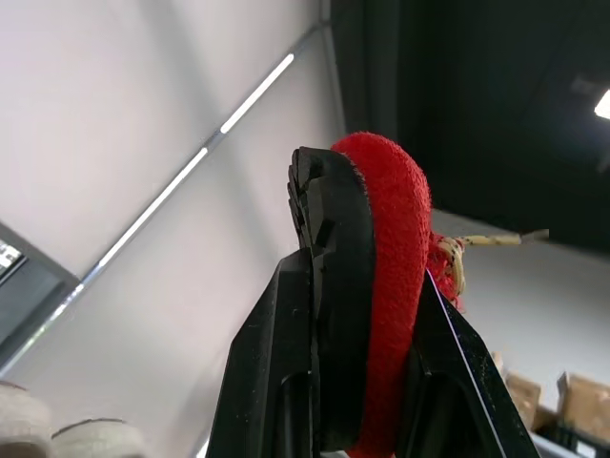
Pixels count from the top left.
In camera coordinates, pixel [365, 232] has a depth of 2.6 inches.
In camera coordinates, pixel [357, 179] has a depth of 2.8 inches.
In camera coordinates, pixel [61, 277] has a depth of 37.8 inches.
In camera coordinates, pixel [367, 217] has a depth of 2.6 inches.
